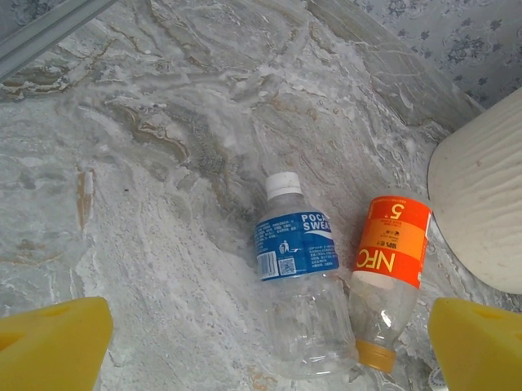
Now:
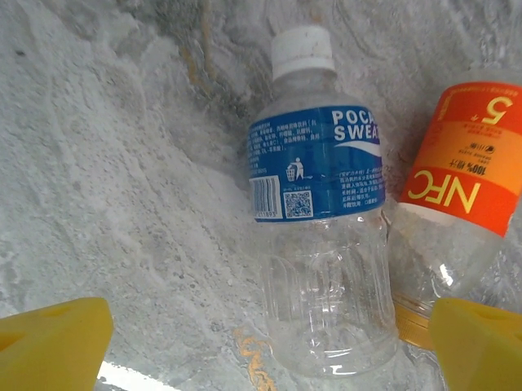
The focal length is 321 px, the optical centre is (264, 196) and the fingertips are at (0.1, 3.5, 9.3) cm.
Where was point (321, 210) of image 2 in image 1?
[300, 269]
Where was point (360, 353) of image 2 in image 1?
[332, 358]
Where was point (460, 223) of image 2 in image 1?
[388, 279]
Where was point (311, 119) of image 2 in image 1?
[290, 219]
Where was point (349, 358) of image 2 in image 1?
[325, 361]
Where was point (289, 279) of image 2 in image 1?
[285, 315]
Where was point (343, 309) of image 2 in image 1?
[319, 331]
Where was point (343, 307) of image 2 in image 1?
[319, 330]
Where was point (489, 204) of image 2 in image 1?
[402, 266]
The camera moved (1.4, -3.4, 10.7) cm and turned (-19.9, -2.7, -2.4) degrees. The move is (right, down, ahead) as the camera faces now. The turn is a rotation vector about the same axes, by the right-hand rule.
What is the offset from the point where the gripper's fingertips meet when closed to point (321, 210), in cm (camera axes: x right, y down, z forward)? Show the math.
In image 1: (300, 269)
Lens distortion: small
Without the rotation = (300, 269) rotated by (19.9, 2.7, 2.4) degrees = (314, 158)
Disparity in y = 158 - 210 = -52 px
Pixels from centre = 158 - 196 = -38 px
Depth = (focal length * move down - pixels from centre * move ahead) / disparity = (321 * (-3.4) - (-38) * 10.7) / (-52) = (-1091.4 - (-406.6)) / (-52) = -684.8 / (-52) = 13.2 cm
Right of the camera = (x - centre x) * depth / focal length = (321 - 264) * 13.2 / 321 = 2.3 cm
Down from the camera = (y - centre y) * depth / focal length = (210 - 196) * 13.2 / 321 = 0.6 cm
Offset = (right, down, depth) - fingertips = (2.3, 0.6, 13.2) - (0.1, 3.5, 9.3) = (2.2, -2.9, 3.9) cm
Would the fingertips close on that exact spot? no
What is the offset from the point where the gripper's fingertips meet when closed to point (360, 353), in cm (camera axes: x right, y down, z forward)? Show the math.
In image 1: (332, 358)
Lens distortion: small
Without the rotation = (332, 358) rotated by (19.9, 2.7, 2.4) degrees = (336, 238)
Disparity in y = 238 - 353 = -115 px
Pixels from centre = 238 - 196 = 42 px
Depth = (focal length * move down - pixels from centre * move ahead) / disparity = (321 * (-3.4) - 42 * 10.7) / (-115) = (-1091.4 - 449.4) / (-115) = -1540.8 / (-115) = 13.4 cm
Right of the camera = (x - centre x) * depth / focal length = (360 - 264) * 13.4 / 321 = 4.0 cm
Down from the camera = (y - centre y) * depth / focal length = (353 - 196) * 13.4 / 321 = 6.6 cm
Offset = (right, down, depth) - fingertips = (4.0, 6.6, 13.4) - (0.1, 3.5, 9.3) = (3.9, 3.1, 4.1) cm
Would the fingertips close on that exact spot? no
